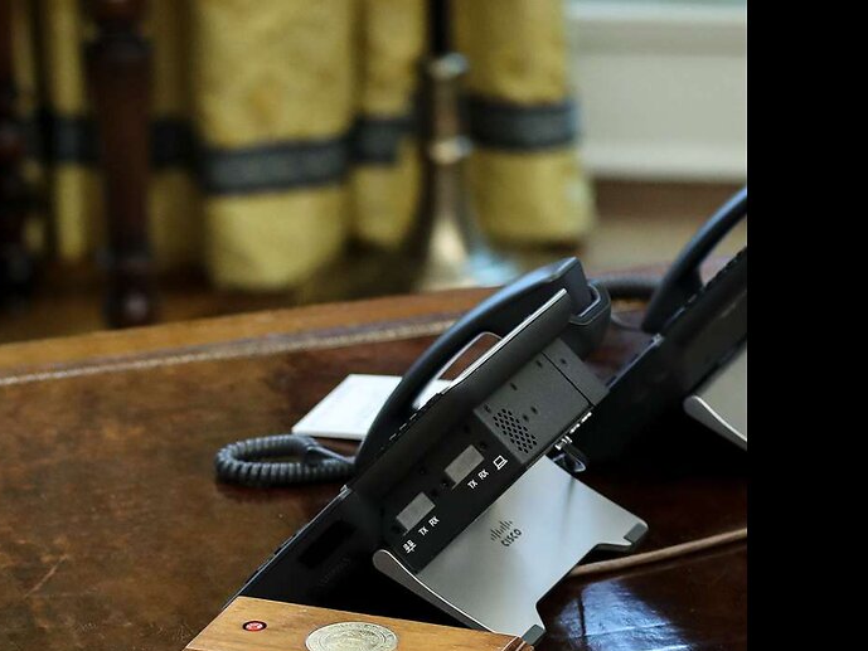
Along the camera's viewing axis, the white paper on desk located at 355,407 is 1.72 m out.
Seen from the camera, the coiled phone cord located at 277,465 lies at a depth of 1.62 m.
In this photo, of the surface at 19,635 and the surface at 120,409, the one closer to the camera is the surface at 19,635.
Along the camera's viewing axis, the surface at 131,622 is 1.47 m out.
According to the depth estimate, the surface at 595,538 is 1.49 m from the camera.
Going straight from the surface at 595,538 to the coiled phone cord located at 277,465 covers 0.22 m.
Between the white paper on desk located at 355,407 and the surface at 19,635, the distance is 0.36 m.
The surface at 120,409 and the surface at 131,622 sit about 0.33 m from each other.
